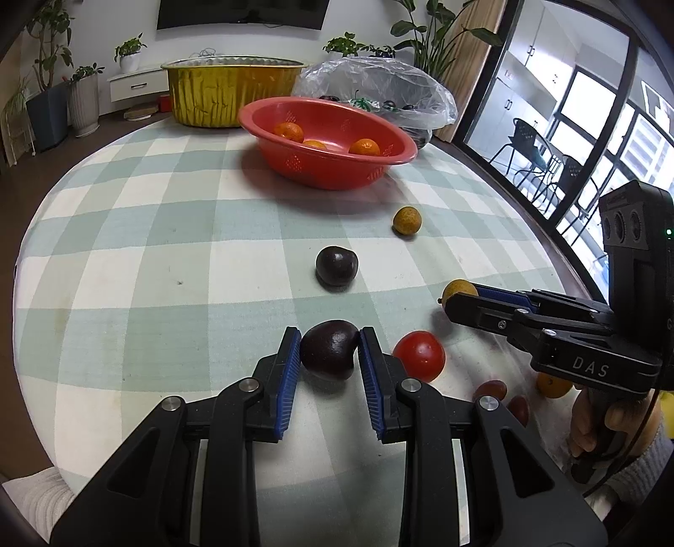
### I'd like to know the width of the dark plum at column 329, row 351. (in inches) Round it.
approximately 1 in

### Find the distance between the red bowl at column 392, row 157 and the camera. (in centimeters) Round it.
approximately 21 cm

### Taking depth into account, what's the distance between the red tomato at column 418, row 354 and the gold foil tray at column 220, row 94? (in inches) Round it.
approximately 14 in

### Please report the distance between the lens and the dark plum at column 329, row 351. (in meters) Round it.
approximately 0.11 m

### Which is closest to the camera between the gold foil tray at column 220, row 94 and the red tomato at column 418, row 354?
the red tomato

